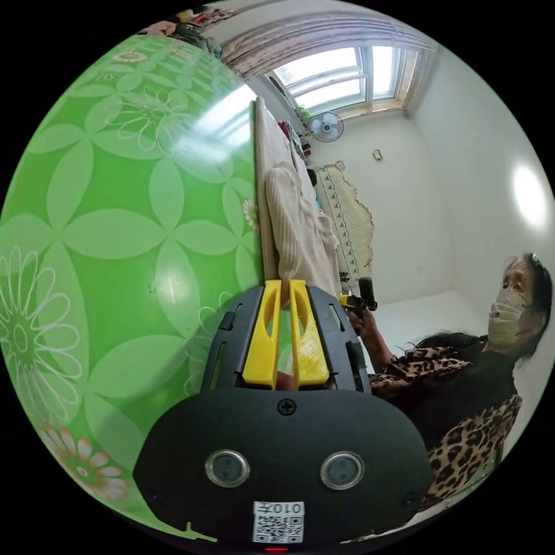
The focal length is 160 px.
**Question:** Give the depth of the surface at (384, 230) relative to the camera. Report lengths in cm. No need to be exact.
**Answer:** It's roughly 247 centimeters from the lens.

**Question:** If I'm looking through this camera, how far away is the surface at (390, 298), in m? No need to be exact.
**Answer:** I'd estimate 2.81 meters.

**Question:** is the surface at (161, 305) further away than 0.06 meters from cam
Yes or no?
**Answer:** yes

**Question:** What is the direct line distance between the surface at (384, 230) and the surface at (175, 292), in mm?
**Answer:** ~3209 millimeters

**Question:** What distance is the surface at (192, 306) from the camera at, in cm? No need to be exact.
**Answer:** 11 centimeters.

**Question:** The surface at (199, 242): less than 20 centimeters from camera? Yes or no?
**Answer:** yes

